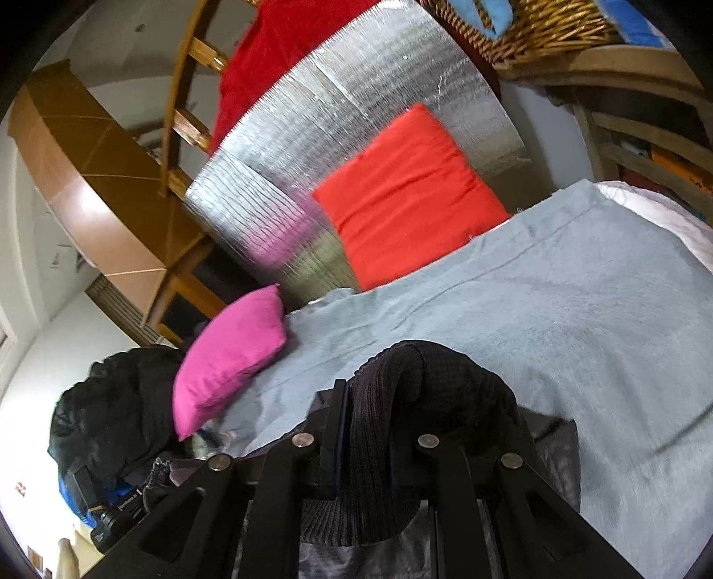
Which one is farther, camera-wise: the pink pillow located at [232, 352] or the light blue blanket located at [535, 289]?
pink pillow
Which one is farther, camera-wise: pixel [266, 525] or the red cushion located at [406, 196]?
red cushion located at [406, 196]
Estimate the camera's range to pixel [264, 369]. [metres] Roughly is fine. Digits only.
0.57
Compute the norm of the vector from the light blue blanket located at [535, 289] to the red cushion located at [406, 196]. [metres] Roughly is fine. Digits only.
0.37
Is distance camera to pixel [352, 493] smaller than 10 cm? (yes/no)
yes
